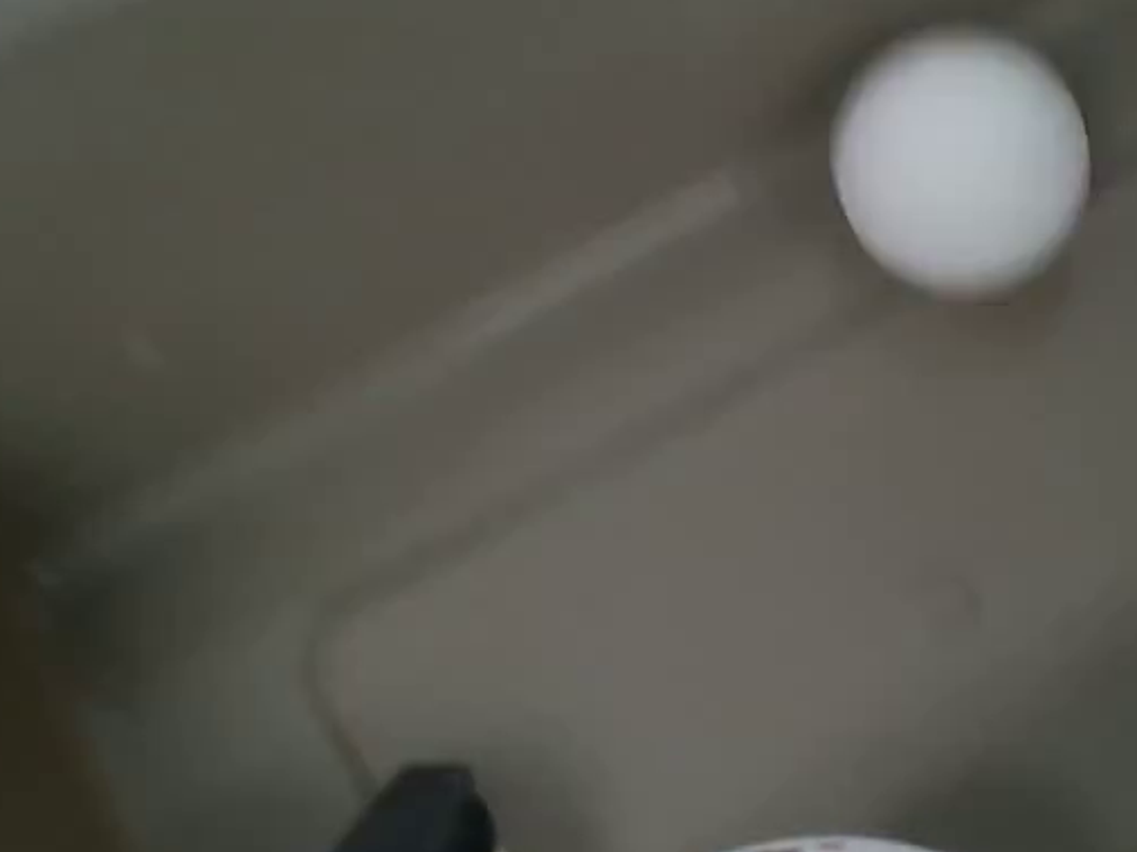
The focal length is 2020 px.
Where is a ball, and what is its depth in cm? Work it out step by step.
Position in the image: (958, 133)
Opposite edges: (960, 30), (960, 297)
Span in the image = 297 − 30 = 267 px
Real span ≈ 4.3 cm
Distance from the camera = focal length × real span ÷ span in the image = 2020 × 4.3 ÷ 267 = 32.5 cm
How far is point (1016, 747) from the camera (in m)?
0.30
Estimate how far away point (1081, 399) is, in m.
0.33
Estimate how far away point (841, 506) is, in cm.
32.1
